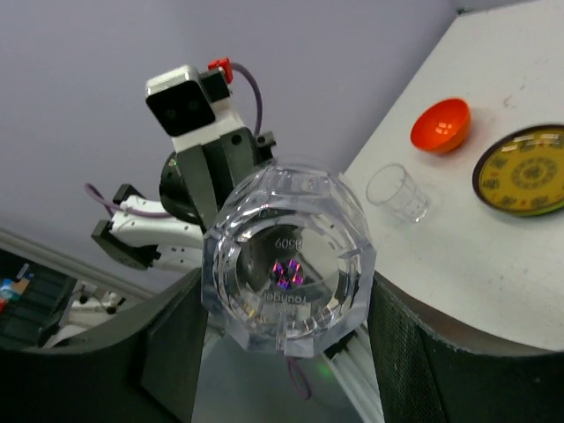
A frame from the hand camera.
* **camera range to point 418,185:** 66.4 centimeters
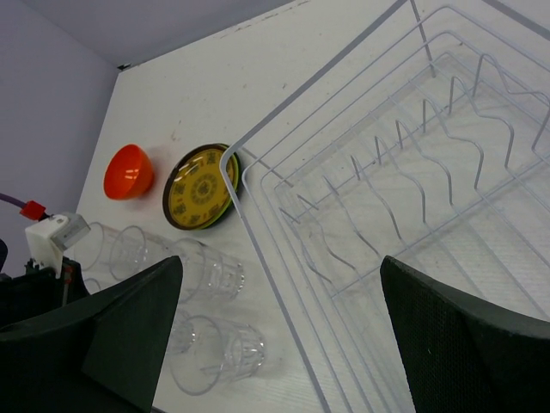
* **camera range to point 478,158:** 36.1 centimeters
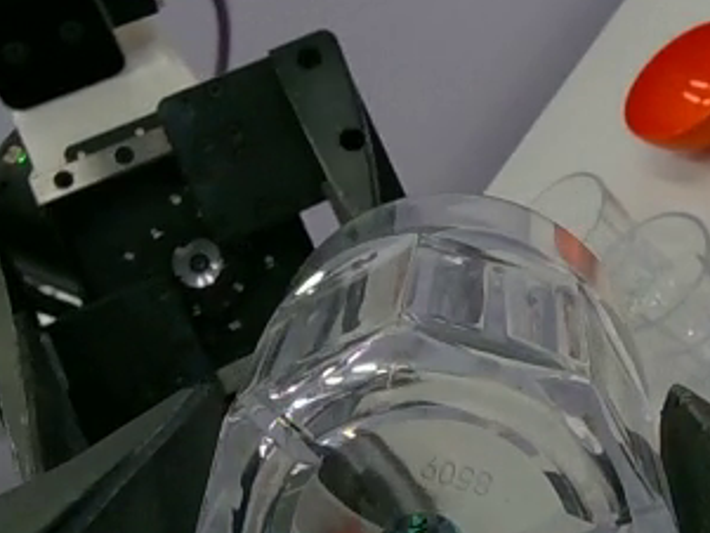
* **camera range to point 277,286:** 30.5 centimeters
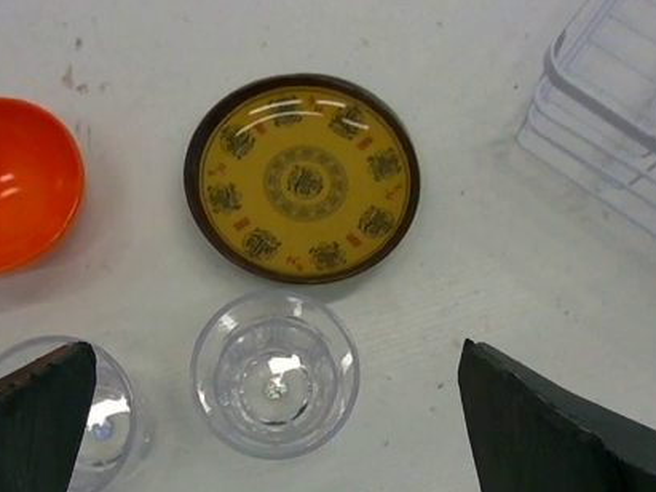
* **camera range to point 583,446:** 8.6 centimeters
